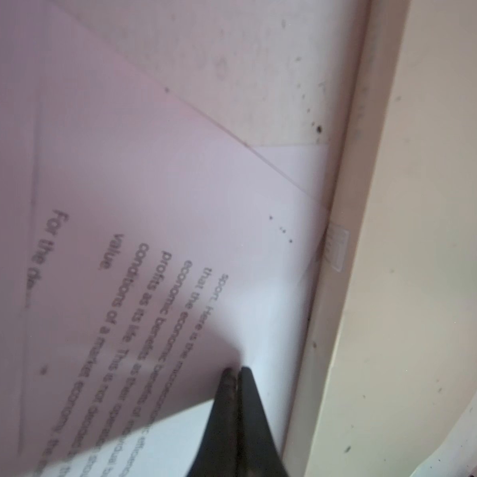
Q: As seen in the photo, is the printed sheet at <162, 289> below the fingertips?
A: No.
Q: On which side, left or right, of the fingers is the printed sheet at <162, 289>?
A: Left.
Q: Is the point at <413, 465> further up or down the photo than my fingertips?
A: Down.
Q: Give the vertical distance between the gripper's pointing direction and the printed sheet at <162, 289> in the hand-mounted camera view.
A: 1.6 in up.
